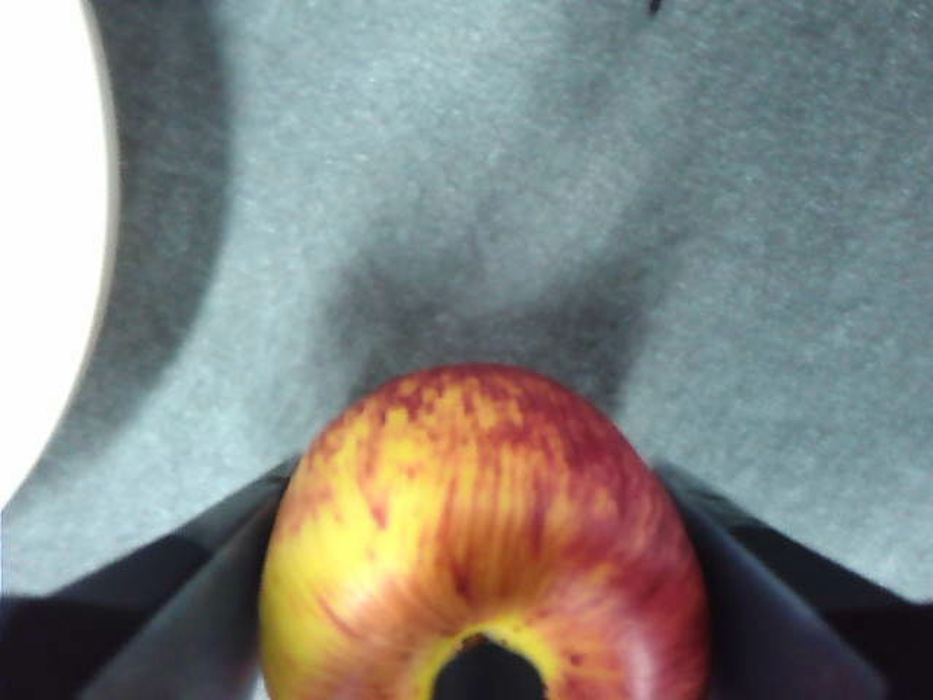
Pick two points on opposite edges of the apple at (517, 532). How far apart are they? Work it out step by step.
True size ≈ 5.9 cm
Endpoints: (273, 532), (684, 532)
Size in the image = 684 - 273 = 411 px
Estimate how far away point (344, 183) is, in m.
0.137
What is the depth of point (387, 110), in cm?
13.5
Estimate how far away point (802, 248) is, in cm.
14.2
